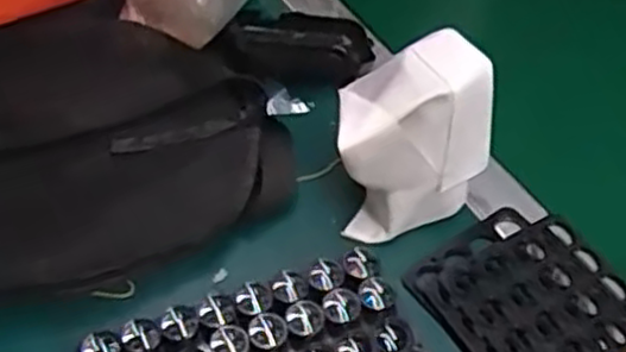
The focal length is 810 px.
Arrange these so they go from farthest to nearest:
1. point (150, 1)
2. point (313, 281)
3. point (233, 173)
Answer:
point (150, 1) → point (233, 173) → point (313, 281)

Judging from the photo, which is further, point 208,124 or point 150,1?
point 150,1

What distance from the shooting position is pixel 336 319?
485 mm

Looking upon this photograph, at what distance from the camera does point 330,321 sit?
1.587 feet

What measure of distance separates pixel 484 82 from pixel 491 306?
0.137 meters

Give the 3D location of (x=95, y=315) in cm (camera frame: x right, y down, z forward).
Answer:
(-13.8, 8.9, 50.6)

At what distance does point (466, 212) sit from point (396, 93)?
11.2 centimetres

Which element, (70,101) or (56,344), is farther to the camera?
(70,101)

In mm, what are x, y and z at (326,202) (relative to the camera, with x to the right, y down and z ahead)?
(9, 19, 575)

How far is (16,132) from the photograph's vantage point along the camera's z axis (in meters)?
0.551

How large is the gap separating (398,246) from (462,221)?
48 millimetres

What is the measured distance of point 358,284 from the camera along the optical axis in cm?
49.4

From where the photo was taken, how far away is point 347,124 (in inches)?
19.61

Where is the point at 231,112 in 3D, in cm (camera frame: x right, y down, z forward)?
(-5.7, -4.4, 56.6)

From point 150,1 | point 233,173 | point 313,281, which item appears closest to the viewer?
point 313,281

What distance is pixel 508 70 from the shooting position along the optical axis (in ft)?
3.697

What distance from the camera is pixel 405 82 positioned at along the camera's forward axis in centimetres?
49.5

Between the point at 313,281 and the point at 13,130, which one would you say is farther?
the point at 13,130

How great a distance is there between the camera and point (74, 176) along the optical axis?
53.8 centimetres

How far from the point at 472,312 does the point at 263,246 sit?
5.62 inches

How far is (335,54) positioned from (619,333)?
0.302m

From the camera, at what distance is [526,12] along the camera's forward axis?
110.8 cm

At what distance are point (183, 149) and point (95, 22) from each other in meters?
0.131
